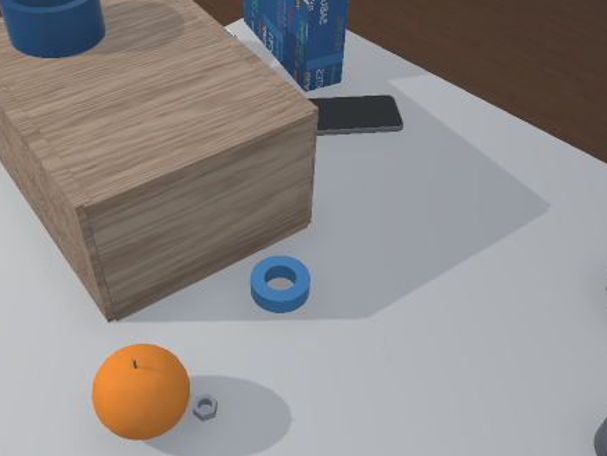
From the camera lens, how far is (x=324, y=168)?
83.6 centimetres

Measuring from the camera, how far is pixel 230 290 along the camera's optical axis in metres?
0.700

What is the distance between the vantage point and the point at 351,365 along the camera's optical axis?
64.3 centimetres

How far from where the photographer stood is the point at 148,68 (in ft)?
2.283

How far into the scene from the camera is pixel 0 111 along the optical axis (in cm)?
65.9

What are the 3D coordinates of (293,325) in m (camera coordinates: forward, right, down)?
(0.673, -0.010, 0.094)

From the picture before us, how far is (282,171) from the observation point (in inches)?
26.78

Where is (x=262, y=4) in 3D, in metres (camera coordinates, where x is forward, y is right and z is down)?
(0.977, -0.056, -0.306)

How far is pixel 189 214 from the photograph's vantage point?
25.09 inches

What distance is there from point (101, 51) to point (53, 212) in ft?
0.570

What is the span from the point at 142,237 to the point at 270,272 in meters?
0.143

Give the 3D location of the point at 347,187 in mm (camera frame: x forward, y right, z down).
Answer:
(814, 51, -47)

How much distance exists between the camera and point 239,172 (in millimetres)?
644

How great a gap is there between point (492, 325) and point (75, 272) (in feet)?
1.379

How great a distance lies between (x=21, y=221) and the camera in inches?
29.78

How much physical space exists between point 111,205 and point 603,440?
18.00 inches
